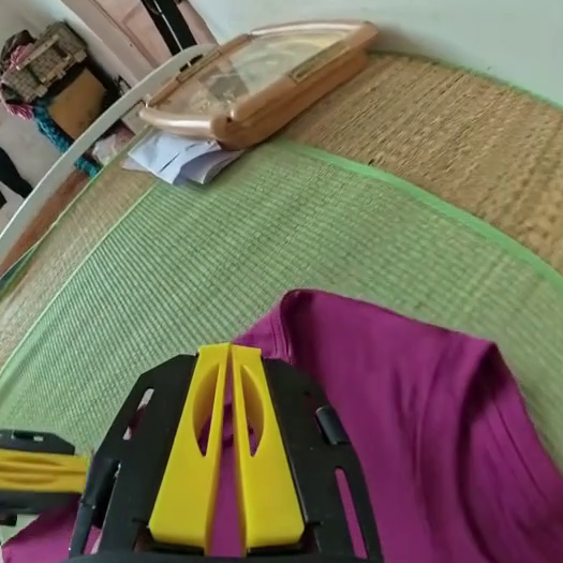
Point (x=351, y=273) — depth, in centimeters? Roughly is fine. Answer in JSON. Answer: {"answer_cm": 35}
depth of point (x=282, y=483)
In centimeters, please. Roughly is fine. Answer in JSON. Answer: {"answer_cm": 6}
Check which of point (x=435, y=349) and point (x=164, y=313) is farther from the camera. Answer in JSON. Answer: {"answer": "point (x=164, y=313)"}
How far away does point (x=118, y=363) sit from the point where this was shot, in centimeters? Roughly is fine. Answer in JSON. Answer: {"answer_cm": 40}
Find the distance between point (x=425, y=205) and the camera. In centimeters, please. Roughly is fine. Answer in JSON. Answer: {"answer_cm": 36}
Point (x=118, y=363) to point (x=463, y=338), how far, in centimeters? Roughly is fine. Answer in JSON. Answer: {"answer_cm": 45}
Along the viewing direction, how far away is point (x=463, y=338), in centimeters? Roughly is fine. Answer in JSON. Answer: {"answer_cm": 24}
